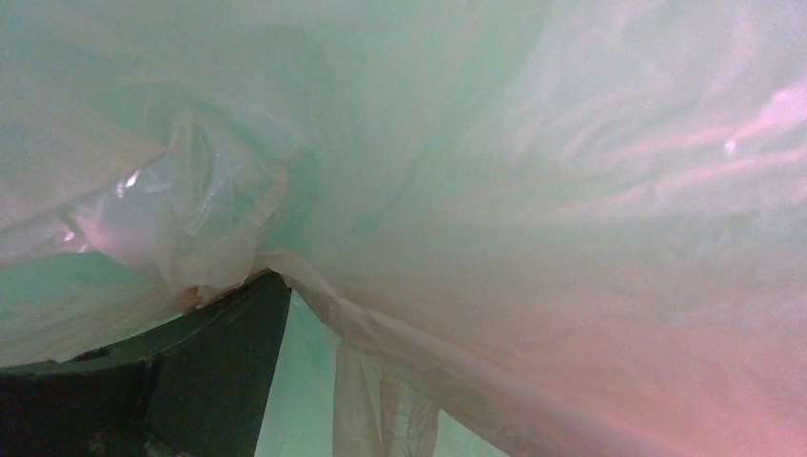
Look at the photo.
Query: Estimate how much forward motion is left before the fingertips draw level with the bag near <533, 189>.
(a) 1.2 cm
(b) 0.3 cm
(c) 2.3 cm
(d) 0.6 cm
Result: c
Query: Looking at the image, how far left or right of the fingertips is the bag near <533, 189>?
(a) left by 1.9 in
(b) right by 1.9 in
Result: b
